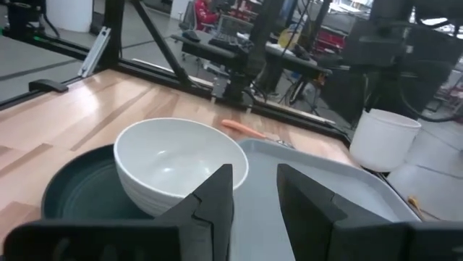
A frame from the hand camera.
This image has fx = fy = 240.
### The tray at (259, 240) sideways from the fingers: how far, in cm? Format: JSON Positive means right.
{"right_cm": 2.4}

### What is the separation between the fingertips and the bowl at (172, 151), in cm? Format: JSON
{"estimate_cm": 23.2}

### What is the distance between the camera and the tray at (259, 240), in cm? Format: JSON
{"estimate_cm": 29.7}

